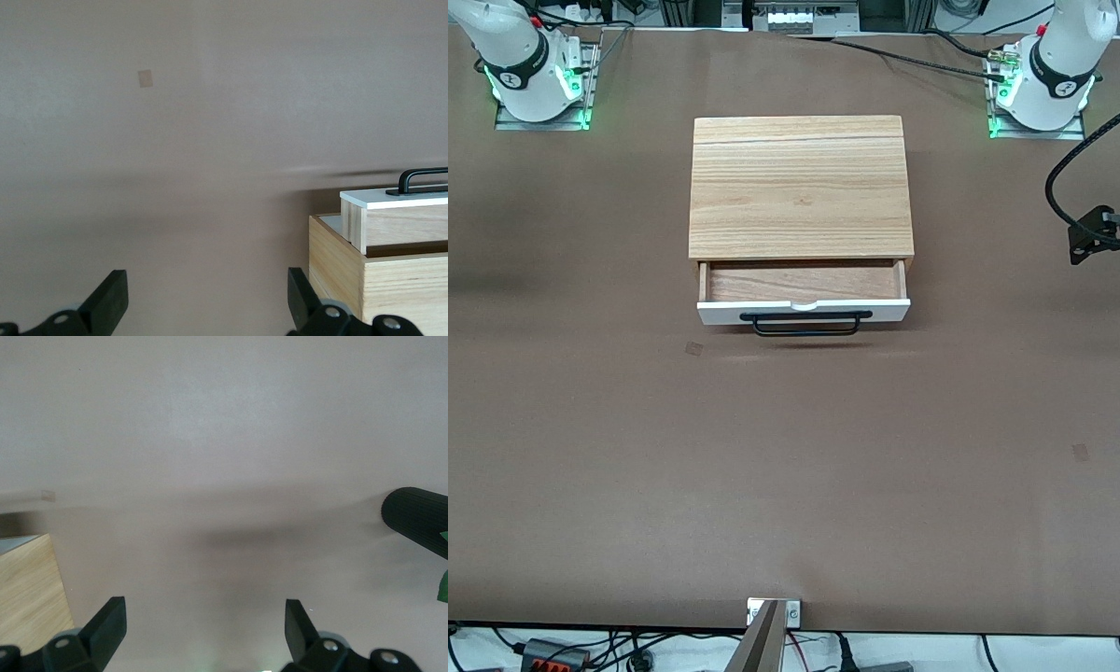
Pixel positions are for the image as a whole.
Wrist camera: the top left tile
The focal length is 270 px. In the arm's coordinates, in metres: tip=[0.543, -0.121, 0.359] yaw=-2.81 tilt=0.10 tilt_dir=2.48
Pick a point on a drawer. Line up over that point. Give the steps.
Drawer: pixel (394, 199)
Where the gripper would land: (211, 171)
Offset right in the picture ≈ 0.249 m
Offset up in the picture ≈ -0.015 m
Picture right, in the arm's axes = (cos(yaw), sin(yaw)) = (cos(-2.81), sin(-2.81)) = (-0.946, -0.326)
Picture up, in the arm's axes = (-sin(yaw), cos(yaw)) = (0.326, -0.946)
Move = offset right × picture right + offset up × picture up = 0.249 × (-0.946, -0.326) + (-0.015) × (0.326, -0.946) = (-0.240, -0.067) m
New position = tip + move = (0.543, -0.121) + (-0.240, -0.067) = (0.303, -0.188) m
Length of the move = √((-0.240)² + (-0.067)²) = 0.249 m
Lined up already (within 0.02 m)? 0.249 ≥ 0.02, so no
